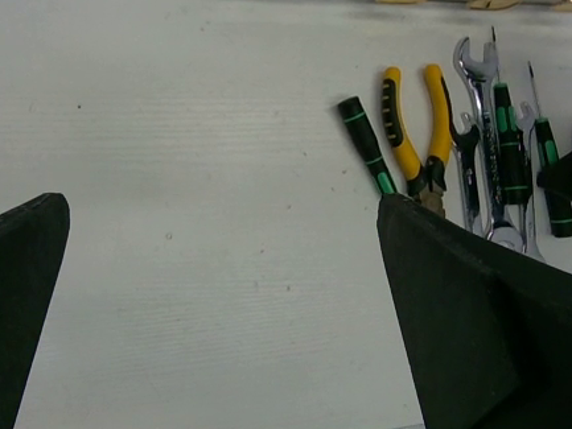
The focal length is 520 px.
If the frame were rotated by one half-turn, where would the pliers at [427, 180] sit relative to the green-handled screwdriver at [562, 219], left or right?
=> Right
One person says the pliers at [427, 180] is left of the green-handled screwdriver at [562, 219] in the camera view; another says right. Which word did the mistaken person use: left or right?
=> Right
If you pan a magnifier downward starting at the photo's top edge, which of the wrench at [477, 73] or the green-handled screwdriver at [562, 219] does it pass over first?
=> The wrench
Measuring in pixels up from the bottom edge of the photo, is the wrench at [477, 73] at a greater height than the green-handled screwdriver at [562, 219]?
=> Yes
